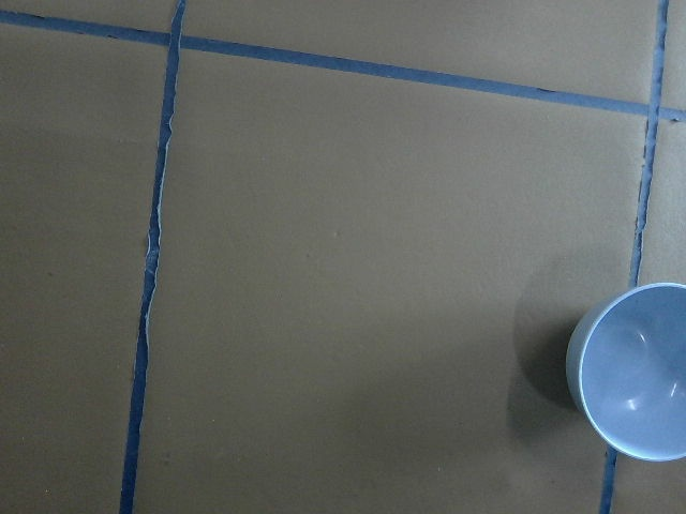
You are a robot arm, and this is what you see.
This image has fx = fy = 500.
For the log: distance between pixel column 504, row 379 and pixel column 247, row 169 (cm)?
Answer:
27.3cm
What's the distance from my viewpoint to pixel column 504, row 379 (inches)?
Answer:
16.5in
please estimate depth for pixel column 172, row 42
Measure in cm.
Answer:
38.7cm
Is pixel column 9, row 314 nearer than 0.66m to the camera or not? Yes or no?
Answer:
Yes
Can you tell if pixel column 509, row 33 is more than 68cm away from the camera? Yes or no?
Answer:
No
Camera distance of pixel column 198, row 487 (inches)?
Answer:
15.5in
